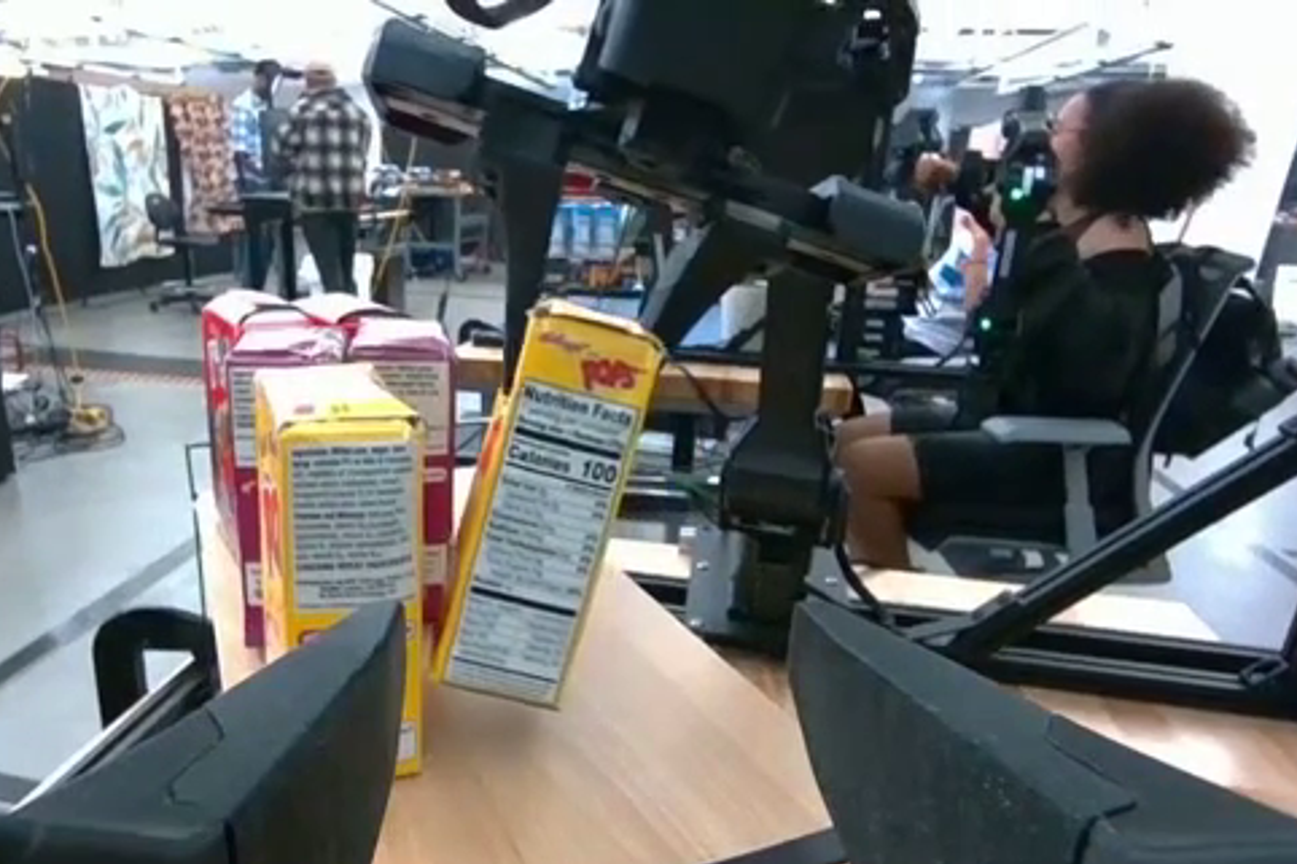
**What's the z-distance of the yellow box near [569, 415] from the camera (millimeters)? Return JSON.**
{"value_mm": 272}

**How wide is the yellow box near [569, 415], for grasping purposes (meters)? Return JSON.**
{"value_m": 0.045}

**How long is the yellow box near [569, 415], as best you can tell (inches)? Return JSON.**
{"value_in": 5.0}

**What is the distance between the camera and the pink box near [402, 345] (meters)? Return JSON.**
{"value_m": 0.344}

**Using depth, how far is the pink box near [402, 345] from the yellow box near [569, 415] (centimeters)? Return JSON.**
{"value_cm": 10.0}

